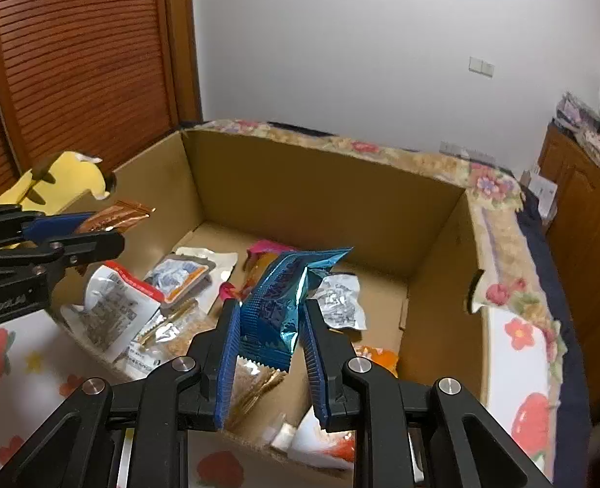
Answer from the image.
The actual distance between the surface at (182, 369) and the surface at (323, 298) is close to 206 millimetres.
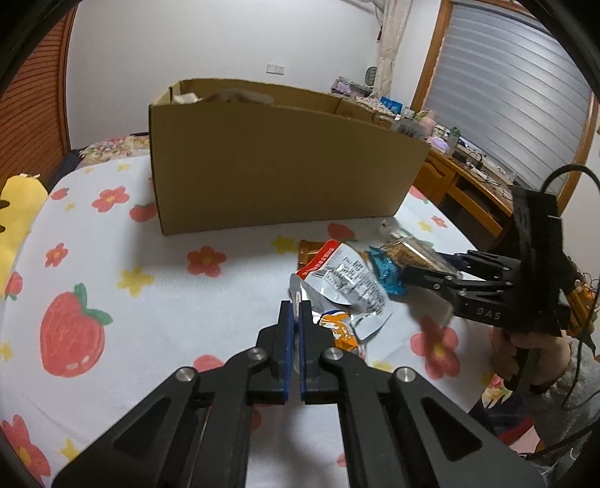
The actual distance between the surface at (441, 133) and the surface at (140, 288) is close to 1821 millimetres.
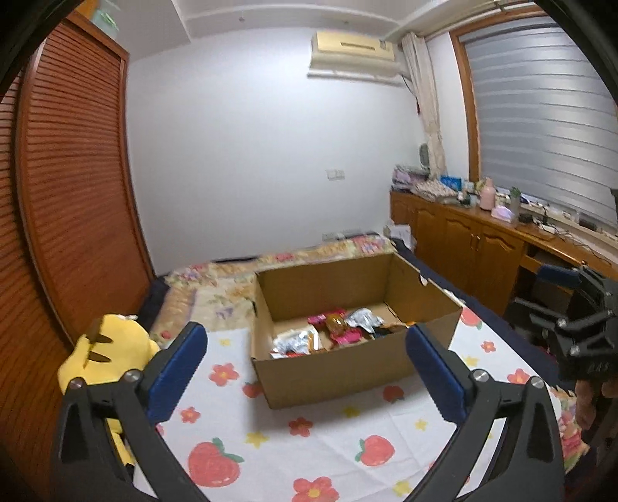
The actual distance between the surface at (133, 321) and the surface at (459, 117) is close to 2522 millimetres.
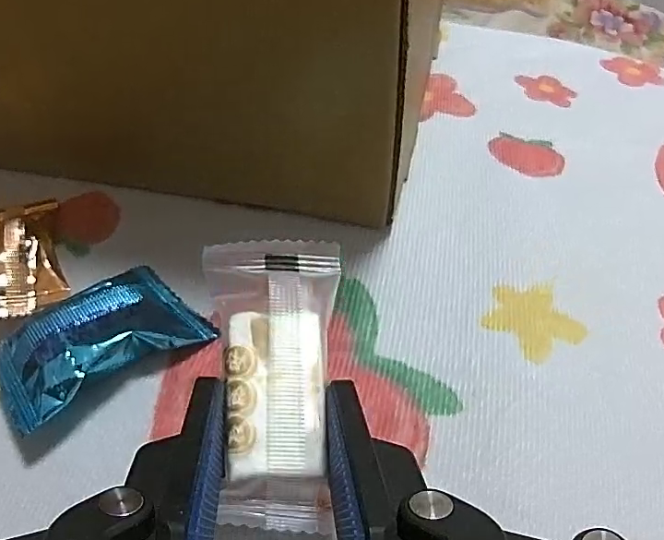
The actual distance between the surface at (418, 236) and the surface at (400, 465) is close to 113 millimetres.
